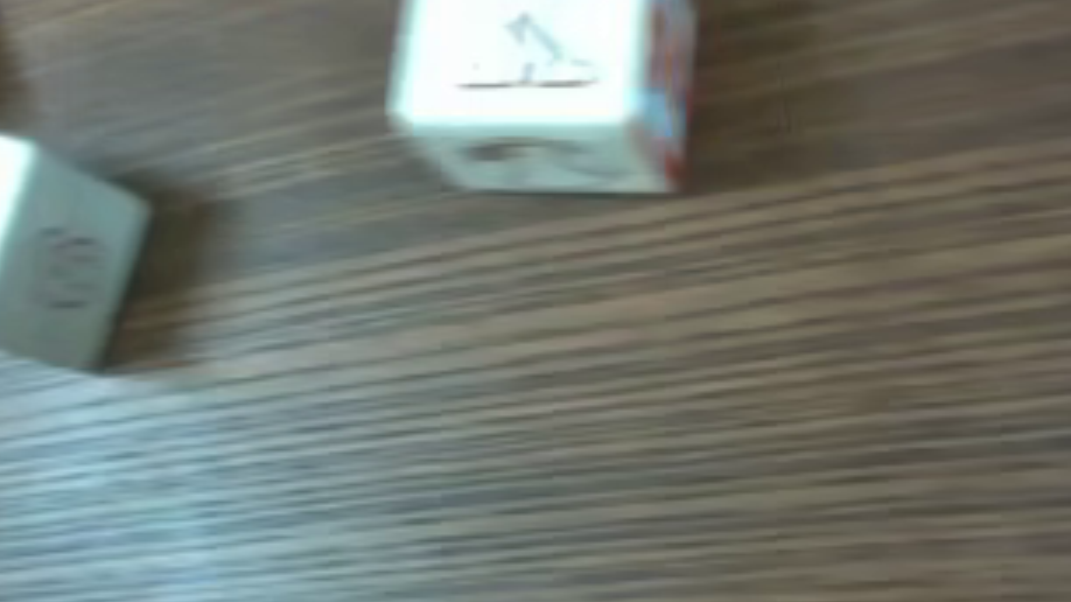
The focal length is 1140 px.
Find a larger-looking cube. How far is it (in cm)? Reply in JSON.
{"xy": [547, 50], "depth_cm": 13.9}
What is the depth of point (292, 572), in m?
0.168
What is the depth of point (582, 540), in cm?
15.3
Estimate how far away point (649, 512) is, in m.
0.151
